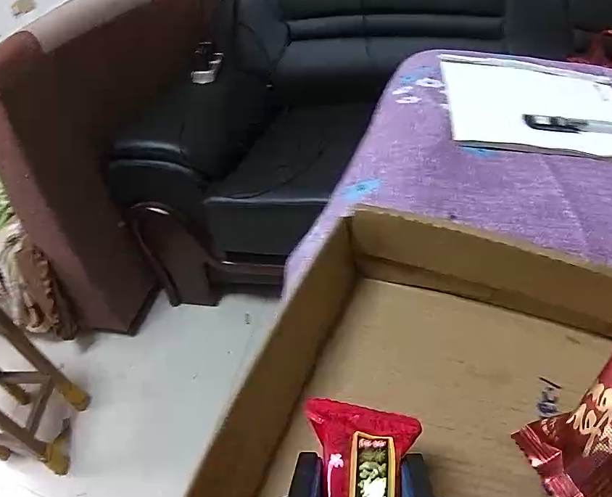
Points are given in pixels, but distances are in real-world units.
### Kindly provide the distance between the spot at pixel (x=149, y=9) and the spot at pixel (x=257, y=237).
approximately 77.5 cm

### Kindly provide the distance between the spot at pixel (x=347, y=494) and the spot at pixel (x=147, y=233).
approximately 118.8 cm

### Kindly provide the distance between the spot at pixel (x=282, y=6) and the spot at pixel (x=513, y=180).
approximately 119.0 cm

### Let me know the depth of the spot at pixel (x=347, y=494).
approximately 9.8 cm

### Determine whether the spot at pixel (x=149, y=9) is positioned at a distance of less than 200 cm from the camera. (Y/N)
Y

